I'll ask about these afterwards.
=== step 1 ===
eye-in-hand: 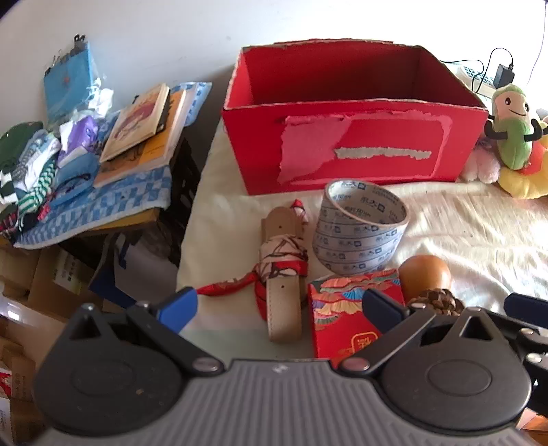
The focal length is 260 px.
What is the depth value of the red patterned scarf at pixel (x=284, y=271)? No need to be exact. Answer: 24 centimetres, roughly.
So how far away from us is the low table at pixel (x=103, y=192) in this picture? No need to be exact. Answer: Estimated at 39 centimetres.
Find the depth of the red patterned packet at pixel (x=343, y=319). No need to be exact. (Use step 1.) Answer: Estimated at 20 centimetres.
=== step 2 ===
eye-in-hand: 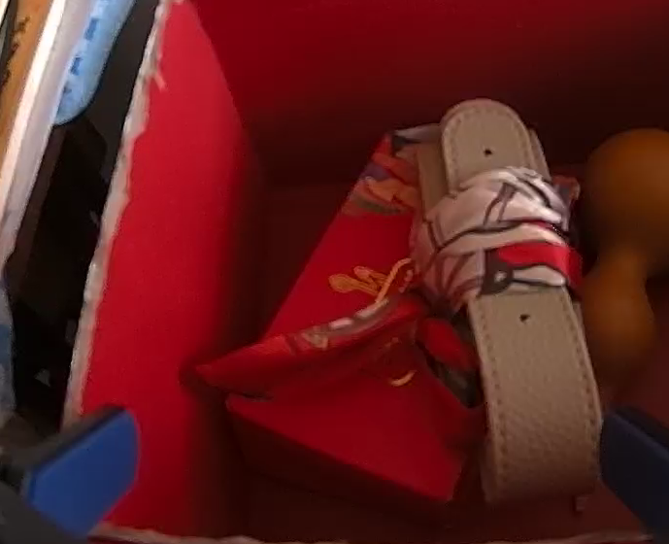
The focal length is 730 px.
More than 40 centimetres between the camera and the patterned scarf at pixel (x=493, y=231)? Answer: nope
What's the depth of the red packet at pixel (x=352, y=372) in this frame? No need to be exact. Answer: Its depth is about 23 centimetres.
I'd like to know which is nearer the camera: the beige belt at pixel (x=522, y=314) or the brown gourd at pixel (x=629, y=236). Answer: The beige belt is nearer.
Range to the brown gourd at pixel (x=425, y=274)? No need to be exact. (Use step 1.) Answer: Maybe 19 centimetres.
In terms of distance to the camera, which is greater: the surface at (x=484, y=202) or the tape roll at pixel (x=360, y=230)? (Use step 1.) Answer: The surface at (x=484, y=202) is farther.
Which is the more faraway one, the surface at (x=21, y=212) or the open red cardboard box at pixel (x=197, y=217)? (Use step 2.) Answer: I'd go with the surface at (x=21, y=212).
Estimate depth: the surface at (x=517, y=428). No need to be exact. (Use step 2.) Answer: About 18 centimetres from the camera.
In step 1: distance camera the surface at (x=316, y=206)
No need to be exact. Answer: 30 centimetres or so.
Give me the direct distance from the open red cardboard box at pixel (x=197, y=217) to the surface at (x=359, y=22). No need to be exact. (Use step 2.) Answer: It's about 9 centimetres.
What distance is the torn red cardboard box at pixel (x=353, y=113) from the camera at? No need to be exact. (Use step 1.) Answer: The camera is 22 centimetres from the torn red cardboard box at pixel (x=353, y=113).
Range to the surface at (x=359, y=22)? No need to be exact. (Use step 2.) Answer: Close to 25 centimetres.
